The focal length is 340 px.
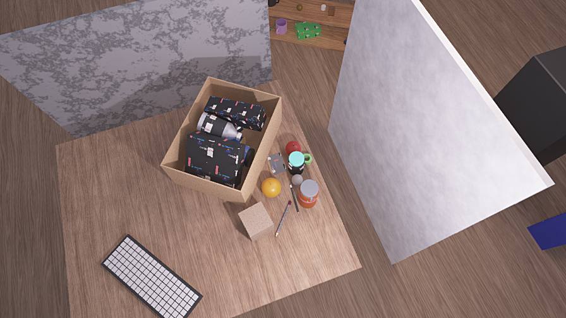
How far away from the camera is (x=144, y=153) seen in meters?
1.385

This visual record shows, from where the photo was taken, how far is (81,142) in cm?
140.8

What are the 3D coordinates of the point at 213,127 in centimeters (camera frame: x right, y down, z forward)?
(-24.4, -11.3, 121.2)

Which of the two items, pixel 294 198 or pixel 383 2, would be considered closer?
pixel 383 2

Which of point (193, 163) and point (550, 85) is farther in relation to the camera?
point (550, 85)

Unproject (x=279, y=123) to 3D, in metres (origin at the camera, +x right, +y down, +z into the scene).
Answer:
(-0.014, -0.147, 1.412)

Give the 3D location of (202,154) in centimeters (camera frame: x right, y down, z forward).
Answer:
(-28.3, -1.4, 120.6)

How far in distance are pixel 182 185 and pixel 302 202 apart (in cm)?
47.0

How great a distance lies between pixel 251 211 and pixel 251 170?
0.469 ft

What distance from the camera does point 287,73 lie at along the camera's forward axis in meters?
2.375

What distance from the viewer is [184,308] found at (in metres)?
1.126

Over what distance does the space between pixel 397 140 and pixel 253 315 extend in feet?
3.683

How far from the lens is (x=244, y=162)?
1242 mm

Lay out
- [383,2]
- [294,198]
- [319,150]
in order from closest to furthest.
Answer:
[383,2] < [294,198] < [319,150]

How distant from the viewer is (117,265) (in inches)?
46.63

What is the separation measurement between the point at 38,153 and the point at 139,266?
145.6cm

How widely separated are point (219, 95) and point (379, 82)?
0.644 metres

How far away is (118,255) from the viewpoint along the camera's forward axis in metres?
1.200

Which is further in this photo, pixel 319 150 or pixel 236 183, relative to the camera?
pixel 319 150

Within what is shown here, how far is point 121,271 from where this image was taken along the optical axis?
1.179 meters

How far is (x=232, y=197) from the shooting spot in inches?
48.23

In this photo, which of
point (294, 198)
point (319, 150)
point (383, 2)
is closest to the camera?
point (383, 2)

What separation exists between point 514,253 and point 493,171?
1.294 metres
